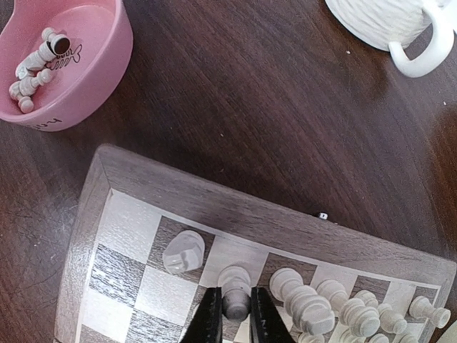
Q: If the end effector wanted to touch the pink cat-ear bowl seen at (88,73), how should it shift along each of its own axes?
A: 8.5 cm to the left, 9.1 cm up, 6.6 cm forward.
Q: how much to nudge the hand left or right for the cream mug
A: 12.1 cm to the right.
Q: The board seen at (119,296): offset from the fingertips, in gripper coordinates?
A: 6.7 cm to the left, 2.8 cm down, 1.5 cm forward.
